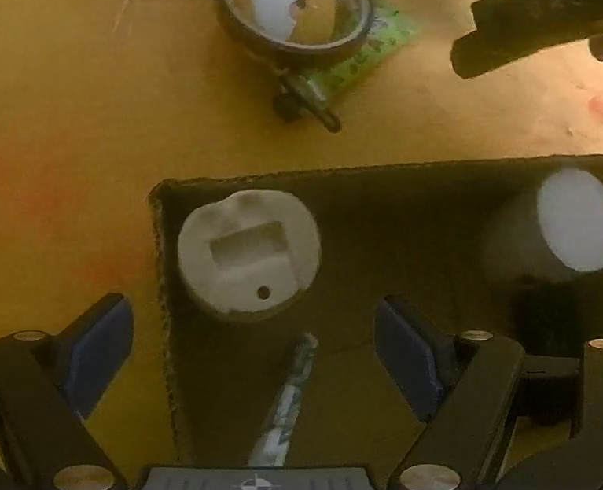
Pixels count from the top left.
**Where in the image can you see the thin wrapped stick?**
284,414

